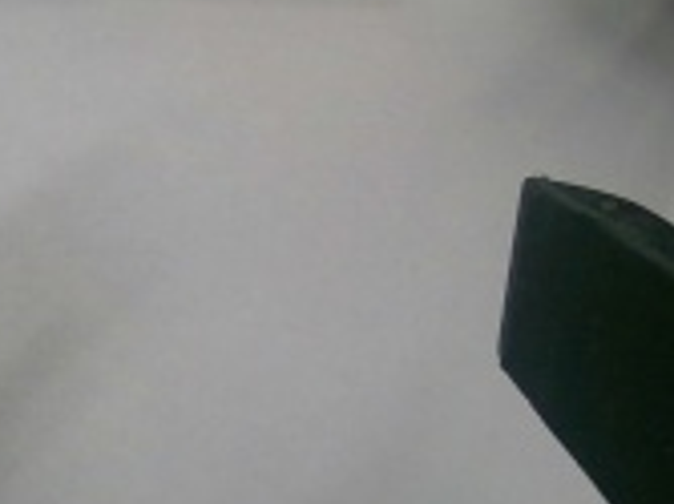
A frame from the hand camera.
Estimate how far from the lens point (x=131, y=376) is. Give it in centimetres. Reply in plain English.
About 15.9 cm from the camera.

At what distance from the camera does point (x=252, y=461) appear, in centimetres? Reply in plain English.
Estimated at 16.6 cm.

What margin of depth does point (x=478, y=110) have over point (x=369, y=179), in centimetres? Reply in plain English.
My estimate is 3.7 cm.

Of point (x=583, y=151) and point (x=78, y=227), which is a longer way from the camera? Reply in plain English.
point (x=583, y=151)

